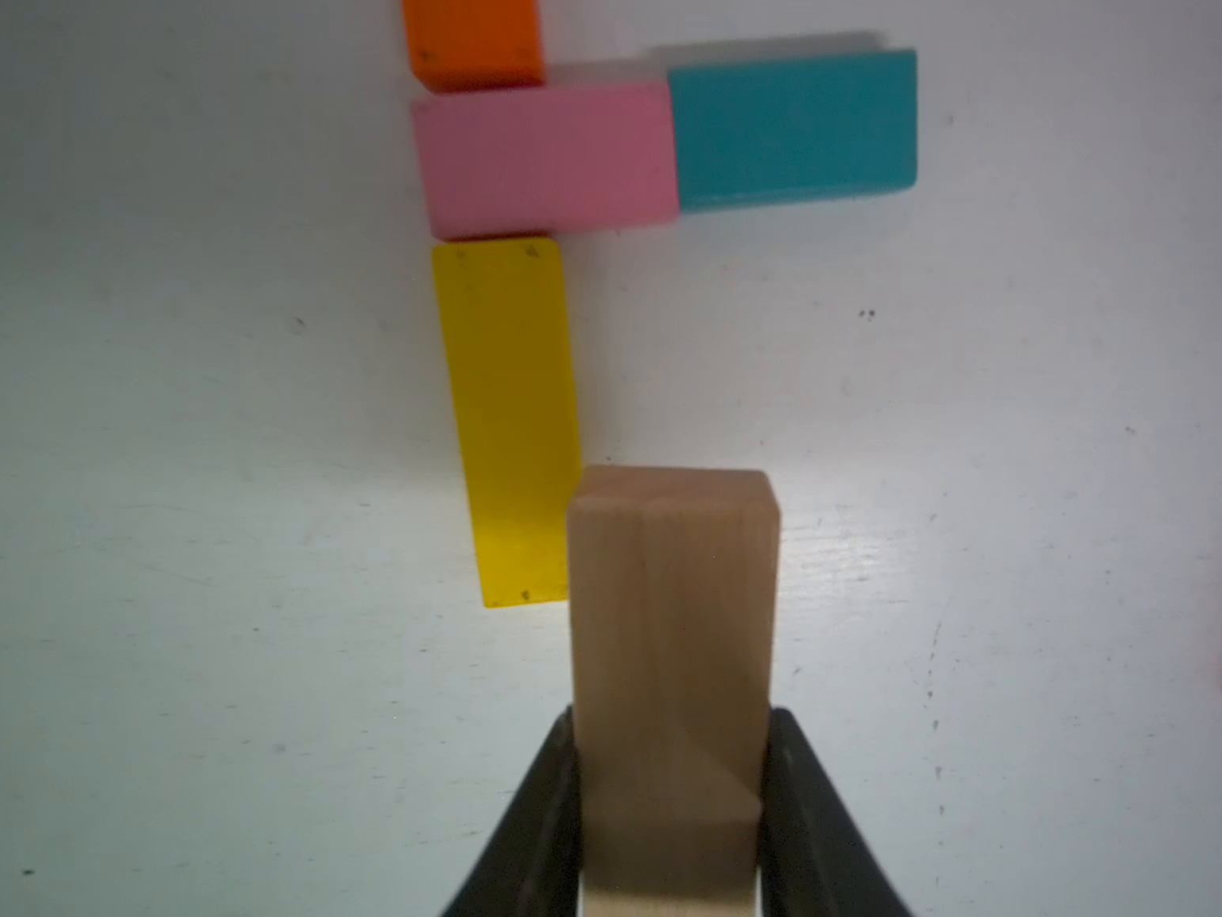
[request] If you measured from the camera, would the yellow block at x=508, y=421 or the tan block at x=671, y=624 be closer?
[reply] tan block
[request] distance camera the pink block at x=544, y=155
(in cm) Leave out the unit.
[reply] 12.4
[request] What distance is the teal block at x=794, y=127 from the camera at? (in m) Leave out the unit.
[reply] 0.125
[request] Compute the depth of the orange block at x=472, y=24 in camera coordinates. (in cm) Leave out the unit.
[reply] 11.9
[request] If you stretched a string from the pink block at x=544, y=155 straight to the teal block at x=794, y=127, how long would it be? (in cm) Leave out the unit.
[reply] 5.9
